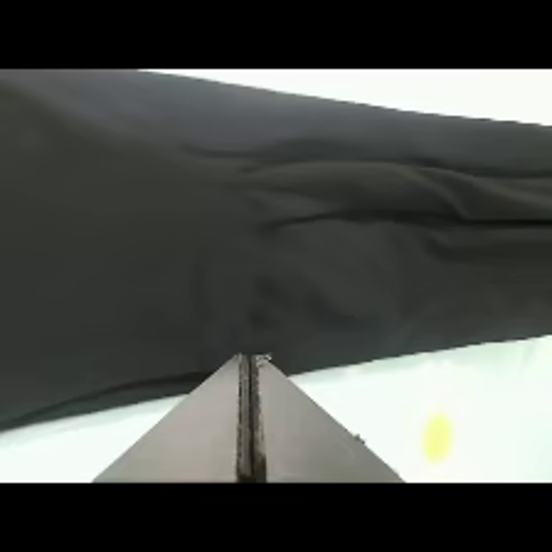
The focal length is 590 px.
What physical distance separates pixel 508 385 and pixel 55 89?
407mm

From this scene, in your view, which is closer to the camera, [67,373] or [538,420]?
[67,373]

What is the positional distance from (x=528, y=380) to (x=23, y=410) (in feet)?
1.338

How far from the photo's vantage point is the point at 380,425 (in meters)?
0.411

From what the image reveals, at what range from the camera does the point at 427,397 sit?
0.438 m

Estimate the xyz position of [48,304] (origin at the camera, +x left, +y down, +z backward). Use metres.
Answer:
(0.102, 0.009, -0.288)

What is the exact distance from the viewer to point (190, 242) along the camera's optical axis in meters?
0.325

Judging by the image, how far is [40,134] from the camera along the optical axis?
0.289 m

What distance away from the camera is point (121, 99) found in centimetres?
31.3

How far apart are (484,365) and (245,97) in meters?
0.286

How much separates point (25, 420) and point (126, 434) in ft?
0.171

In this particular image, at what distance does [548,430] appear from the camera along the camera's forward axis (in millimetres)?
517

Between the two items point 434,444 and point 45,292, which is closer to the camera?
point 45,292

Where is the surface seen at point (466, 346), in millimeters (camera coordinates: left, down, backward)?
(-161, 47, -455)

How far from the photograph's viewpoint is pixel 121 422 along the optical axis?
31.0cm

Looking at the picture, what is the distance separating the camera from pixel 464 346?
0.452 meters

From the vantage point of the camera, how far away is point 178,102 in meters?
0.330

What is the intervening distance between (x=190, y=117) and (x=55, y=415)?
0.576ft

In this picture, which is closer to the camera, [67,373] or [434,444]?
[67,373]

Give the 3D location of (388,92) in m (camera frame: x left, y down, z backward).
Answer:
(-0.093, -0.137, -0.420)

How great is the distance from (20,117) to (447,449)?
36.7 cm
